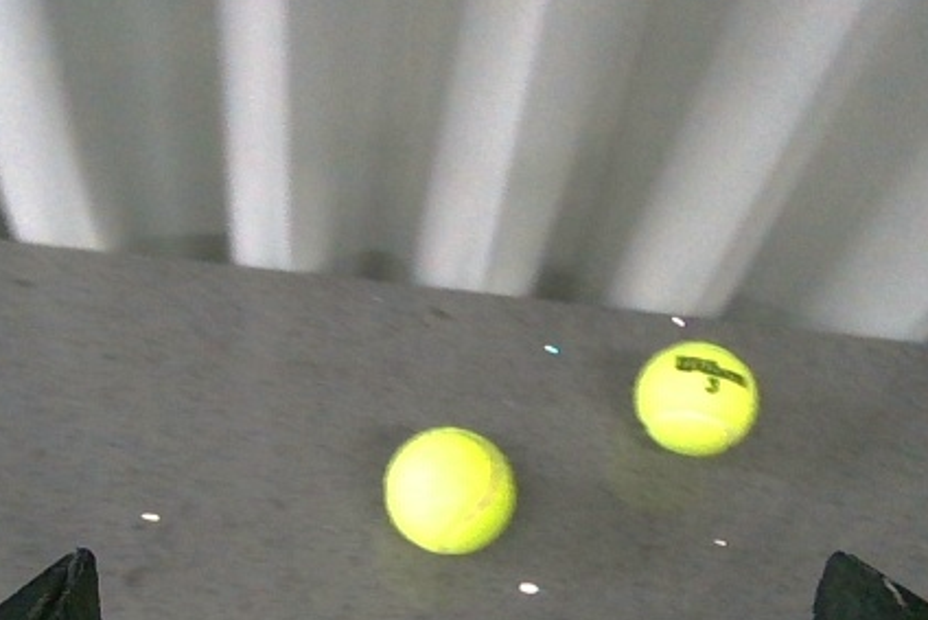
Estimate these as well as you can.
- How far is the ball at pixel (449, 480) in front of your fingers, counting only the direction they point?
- ~27.7 cm
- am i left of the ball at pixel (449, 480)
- Yes
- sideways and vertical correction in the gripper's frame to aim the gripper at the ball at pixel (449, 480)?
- Right by 3.1 cm, then down by 17.8 cm
